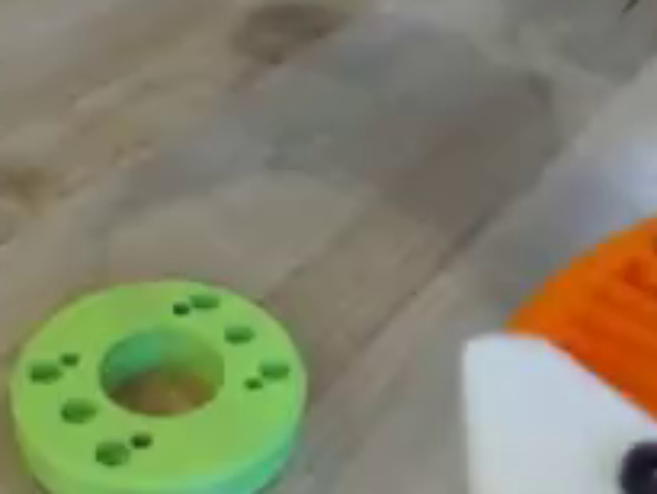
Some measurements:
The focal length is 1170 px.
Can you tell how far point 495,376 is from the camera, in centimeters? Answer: 13.0 centimeters
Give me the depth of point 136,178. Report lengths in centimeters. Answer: 47.2 centimeters
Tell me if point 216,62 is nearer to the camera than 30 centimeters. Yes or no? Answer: no
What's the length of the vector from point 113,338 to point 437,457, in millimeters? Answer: 109 millimeters
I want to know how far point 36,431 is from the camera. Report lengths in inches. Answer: 13.5 inches
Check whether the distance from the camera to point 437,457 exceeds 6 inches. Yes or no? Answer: yes
